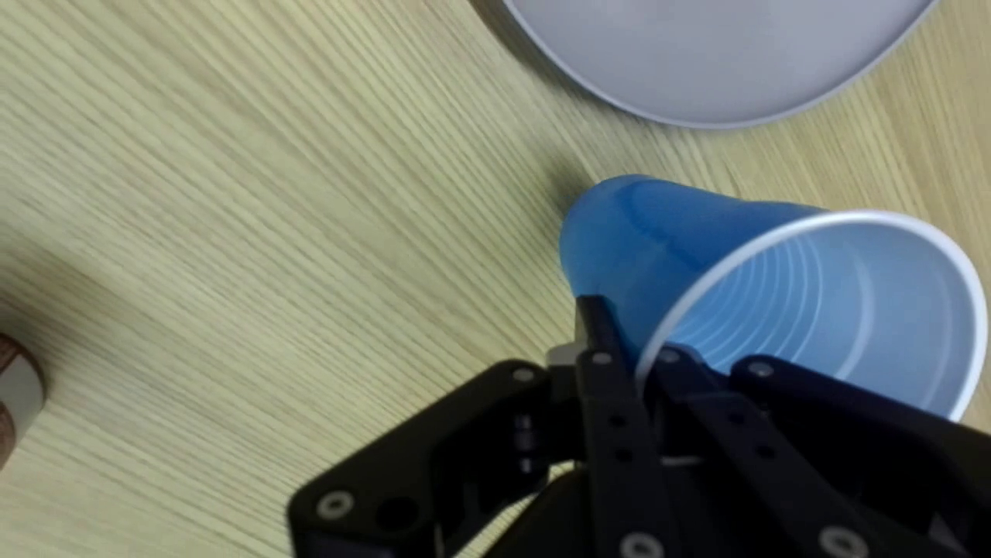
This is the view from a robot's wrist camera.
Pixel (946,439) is 18.6 centimetres above the table.
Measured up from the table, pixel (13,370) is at 1.8 centimetres.
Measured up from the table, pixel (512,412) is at 15.0 centimetres.
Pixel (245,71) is 0.0 centimetres above the table.
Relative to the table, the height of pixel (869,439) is 17.8 centimetres.
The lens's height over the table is 23.8 centimetres.
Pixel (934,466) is 18.8 centimetres above the table.
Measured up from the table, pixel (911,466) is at 18.5 centimetres.
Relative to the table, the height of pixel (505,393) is 14.8 centimetres.
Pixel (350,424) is 0.0 centimetres above the table.
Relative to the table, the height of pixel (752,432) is 17.9 centimetres.
